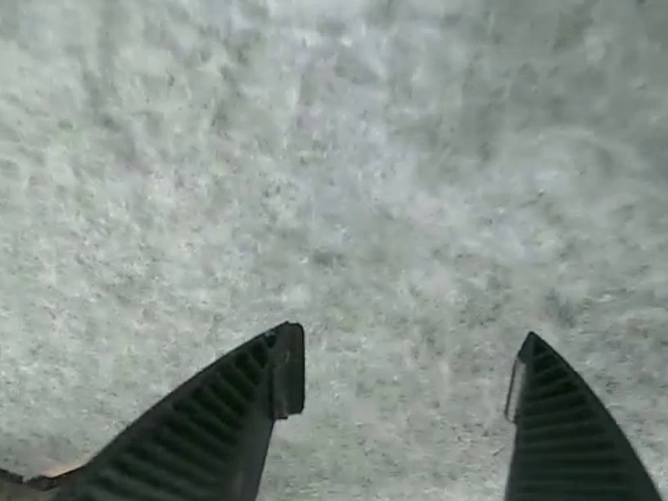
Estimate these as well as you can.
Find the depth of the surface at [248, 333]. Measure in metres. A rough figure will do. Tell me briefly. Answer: Maybe 0.20 meters.
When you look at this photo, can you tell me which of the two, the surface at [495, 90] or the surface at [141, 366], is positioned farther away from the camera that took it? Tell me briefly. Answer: My answer is the surface at [141, 366].
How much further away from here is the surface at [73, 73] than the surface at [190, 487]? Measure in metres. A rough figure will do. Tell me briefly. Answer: Estimated 0.06 meters.
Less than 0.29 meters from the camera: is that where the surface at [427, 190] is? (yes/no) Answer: Yes
